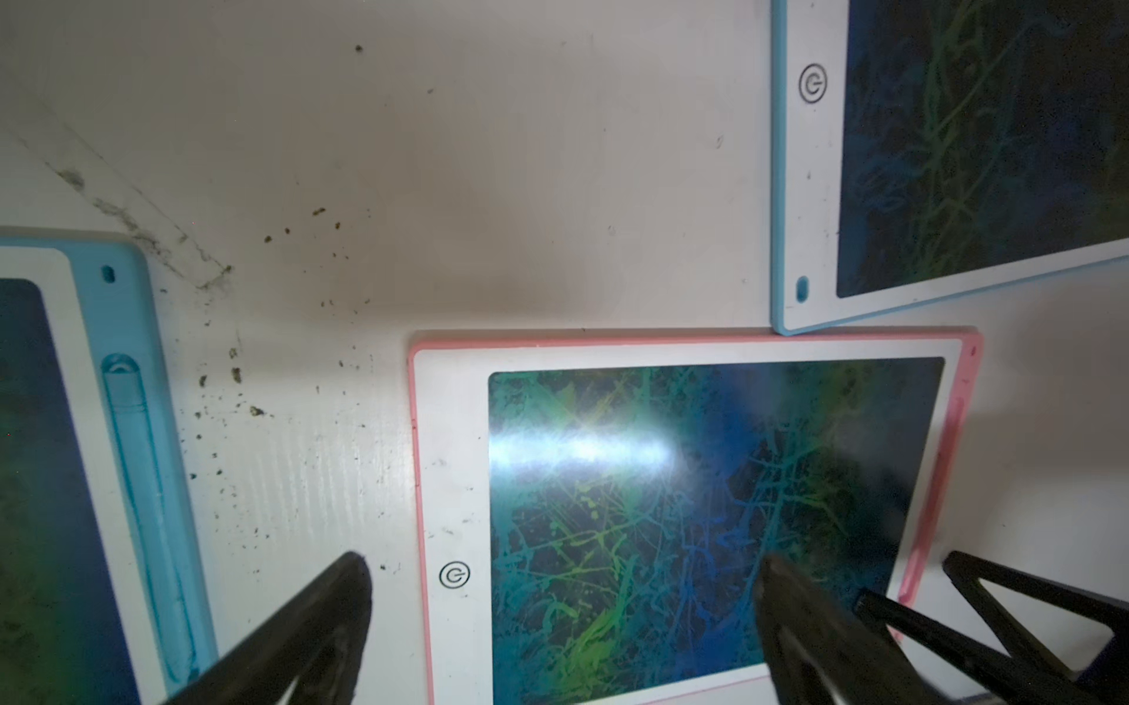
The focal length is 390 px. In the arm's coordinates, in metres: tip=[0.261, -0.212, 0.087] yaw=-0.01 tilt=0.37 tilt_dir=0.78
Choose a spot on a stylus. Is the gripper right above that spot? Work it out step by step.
Stylus: pixel (143, 483)
Going straight down, the gripper lands at: (515, 441)
Offset right in the image: about -0.129 m
Offset up in the image: about 0.000 m
Image right, in the arm's axes = (cos(yaw), sin(yaw)) = (cos(-0.01), sin(-0.01)) = (1.000, -0.010)
Image up, in the arm's axes = (-sin(yaw), cos(yaw)) = (0.010, 1.000)
Move = offset right * image right + offset up * image up = -0.129 * (1.000, -0.010) + 0.000 * (0.010, 1.000) = (-0.129, 0.001) m
Target = tip + move = (0.261, -0.212) + (-0.129, 0.001) = (0.132, -0.211) m
Length of the move = sqrt((-0.129)^2 + 0.001^2) = 0.129 m
Lined up (within 0.02 m)? 0.129 >= 0.02, so no
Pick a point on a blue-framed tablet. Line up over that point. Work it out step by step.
Blue-framed tablet: pixel (103, 603)
Going straight down, the gripper lands at: (515, 441)
Offset right in the image: about -0.151 m
Offset up in the image: about -0.044 m
Image right, in the arm's axes = (cos(yaw), sin(yaw)) = (cos(-0.01), sin(-0.01)) = (1.000, -0.010)
Image up, in the arm's axes = (-sin(yaw), cos(yaw)) = (0.010, 1.000)
Move = offset right * image right + offset up * image up = -0.151 * (1.000, -0.010) + (-0.044) * (0.010, 1.000) = (-0.151, -0.042) m
Target = tip + move = (0.261, -0.212) + (-0.151, -0.042) = (0.110, -0.254) m
Length of the move = sqrt((-0.151)^2 + (-0.042)^2) = 0.157 m
Lined up to begin with (within 0.02 m)? 0.157 >= 0.02, so no
